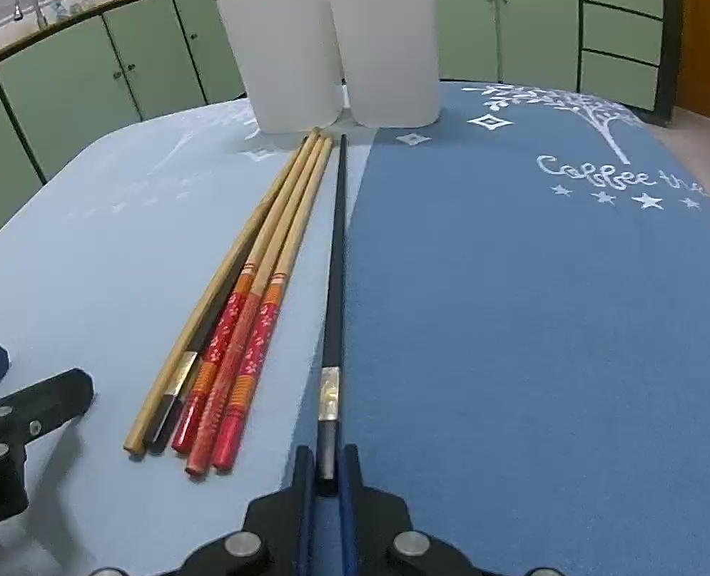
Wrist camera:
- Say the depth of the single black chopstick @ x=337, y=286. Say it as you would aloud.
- seventeen centimetres
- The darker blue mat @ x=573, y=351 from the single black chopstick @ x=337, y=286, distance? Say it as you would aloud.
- nine centimetres
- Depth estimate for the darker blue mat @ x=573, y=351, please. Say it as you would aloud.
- fourteen centimetres
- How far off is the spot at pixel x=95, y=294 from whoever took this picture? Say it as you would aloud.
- twenty centimetres
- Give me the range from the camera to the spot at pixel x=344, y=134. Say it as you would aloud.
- twenty-nine centimetres
